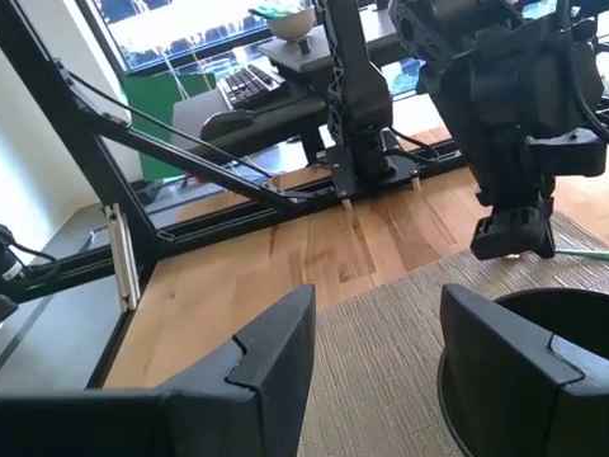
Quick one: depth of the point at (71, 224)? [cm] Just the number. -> 356.1
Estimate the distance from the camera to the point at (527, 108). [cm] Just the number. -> 25.7
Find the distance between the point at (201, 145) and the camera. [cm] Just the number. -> 69.4
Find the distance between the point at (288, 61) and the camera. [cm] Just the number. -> 100.5
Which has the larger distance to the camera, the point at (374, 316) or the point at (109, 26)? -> point at (109, 26)
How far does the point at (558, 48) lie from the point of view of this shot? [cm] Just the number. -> 24.6
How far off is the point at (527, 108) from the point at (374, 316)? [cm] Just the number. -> 23.8
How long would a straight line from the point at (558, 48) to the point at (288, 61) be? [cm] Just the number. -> 83.6
